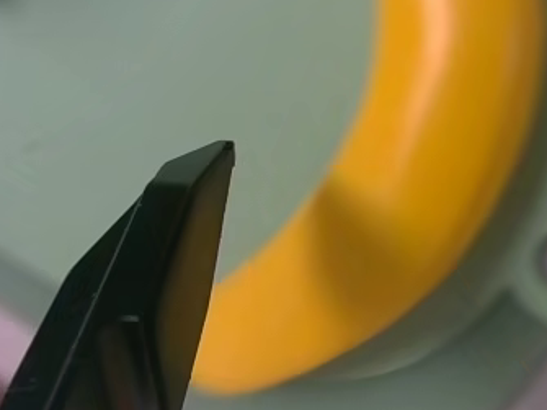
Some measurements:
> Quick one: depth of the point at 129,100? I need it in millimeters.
194
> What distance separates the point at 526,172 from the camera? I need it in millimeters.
145
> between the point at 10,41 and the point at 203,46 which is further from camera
point at 10,41
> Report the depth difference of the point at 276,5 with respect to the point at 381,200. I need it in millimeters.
35
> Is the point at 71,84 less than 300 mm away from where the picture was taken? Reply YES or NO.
YES.
